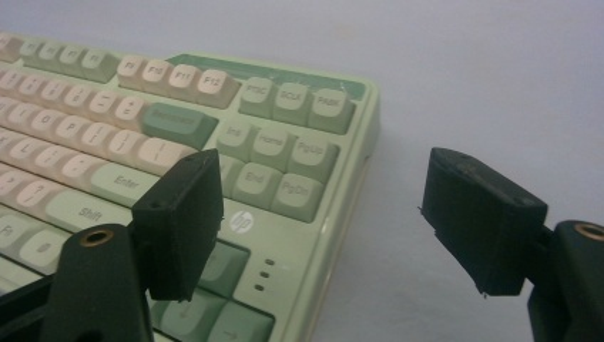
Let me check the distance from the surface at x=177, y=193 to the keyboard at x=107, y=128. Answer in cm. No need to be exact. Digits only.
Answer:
11
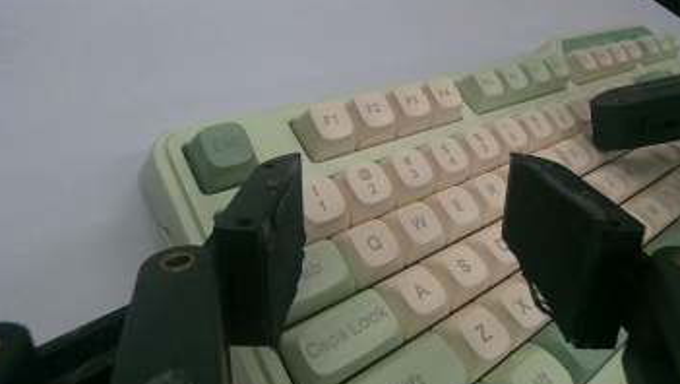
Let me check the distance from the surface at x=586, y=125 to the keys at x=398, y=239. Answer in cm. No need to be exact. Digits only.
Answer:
13
